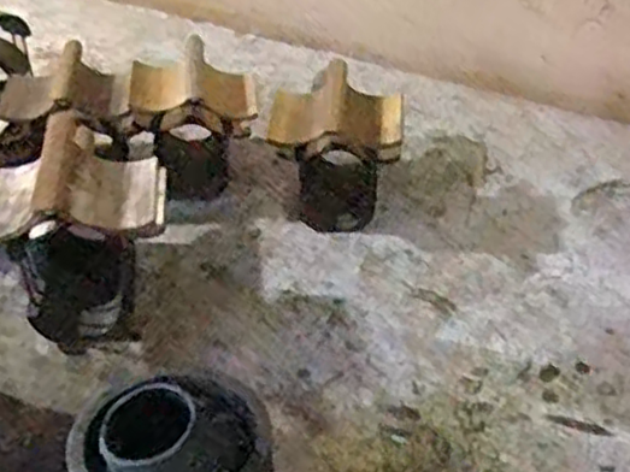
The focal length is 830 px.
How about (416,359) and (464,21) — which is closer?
(416,359)

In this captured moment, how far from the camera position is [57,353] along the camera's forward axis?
630mm

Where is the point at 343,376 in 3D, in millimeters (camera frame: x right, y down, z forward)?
(21, 103, 605)

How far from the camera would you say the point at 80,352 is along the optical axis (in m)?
0.633

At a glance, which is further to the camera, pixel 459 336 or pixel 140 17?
pixel 140 17

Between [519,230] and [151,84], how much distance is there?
1.137ft

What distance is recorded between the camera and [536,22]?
83.7cm

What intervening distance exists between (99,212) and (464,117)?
1.424 ft

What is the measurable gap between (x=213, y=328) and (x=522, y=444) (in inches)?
9.88

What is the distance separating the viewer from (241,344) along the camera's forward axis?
0.640m

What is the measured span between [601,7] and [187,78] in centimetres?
40.6

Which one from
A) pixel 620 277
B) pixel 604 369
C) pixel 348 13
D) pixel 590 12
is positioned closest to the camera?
pixel 604 369

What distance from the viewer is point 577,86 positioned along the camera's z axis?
83.7cm

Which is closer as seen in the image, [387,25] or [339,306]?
[339,306]

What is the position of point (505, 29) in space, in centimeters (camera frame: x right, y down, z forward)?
(20.0, -21.7, 85.8)

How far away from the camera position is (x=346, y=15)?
973mm

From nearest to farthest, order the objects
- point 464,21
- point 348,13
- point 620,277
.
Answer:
point 620,277 → point 464,21 → point 348,13

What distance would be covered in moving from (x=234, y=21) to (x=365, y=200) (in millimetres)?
411

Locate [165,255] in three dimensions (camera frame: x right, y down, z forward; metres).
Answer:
(-0.124, 0.017, 0.695)

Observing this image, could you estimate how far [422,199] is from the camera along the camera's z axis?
753 mm

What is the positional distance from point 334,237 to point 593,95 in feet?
1.063

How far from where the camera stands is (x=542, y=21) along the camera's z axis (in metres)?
0.833

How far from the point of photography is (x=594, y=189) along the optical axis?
75.2 cm
